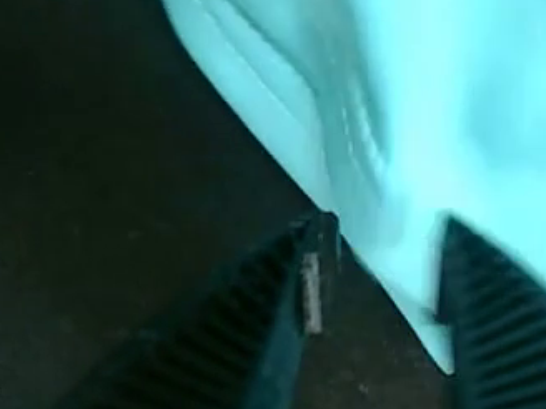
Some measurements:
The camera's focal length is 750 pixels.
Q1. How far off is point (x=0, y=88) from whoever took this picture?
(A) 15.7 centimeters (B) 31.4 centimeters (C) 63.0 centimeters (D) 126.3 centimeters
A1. A

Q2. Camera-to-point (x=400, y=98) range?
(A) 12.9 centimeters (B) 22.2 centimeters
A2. A

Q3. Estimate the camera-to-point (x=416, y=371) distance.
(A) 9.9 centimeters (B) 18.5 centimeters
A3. B

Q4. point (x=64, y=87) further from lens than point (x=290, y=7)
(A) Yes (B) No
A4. A

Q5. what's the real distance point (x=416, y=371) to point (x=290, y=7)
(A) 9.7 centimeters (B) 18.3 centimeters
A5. A

